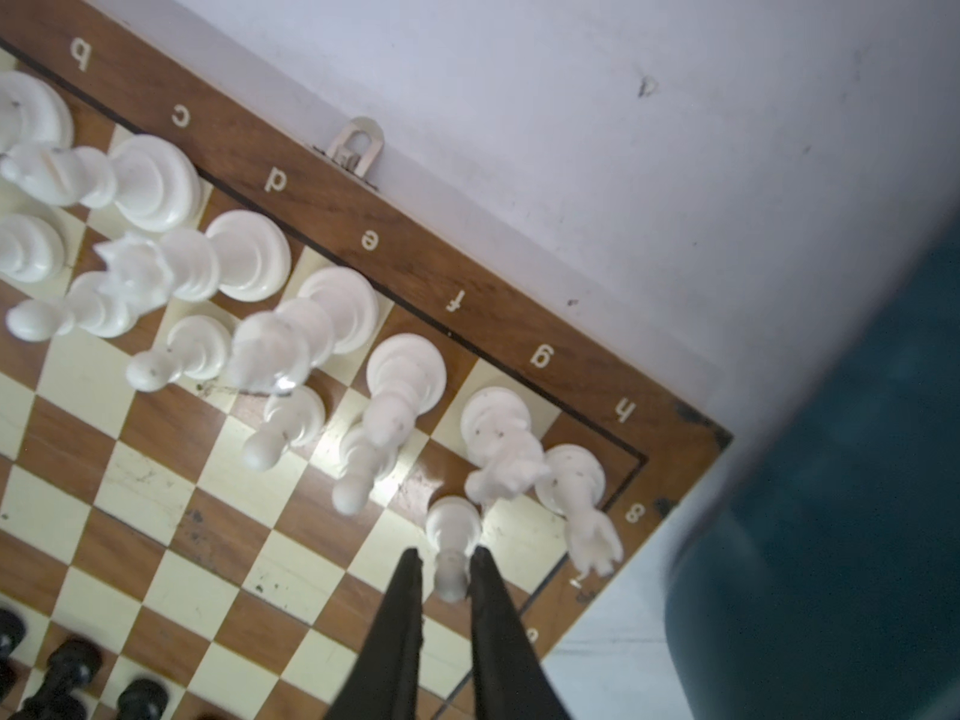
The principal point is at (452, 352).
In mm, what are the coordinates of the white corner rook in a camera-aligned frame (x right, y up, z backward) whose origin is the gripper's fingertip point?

(33, 19, -5)

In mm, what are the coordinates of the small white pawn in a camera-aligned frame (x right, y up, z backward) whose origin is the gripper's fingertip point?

(4, 6, -8)

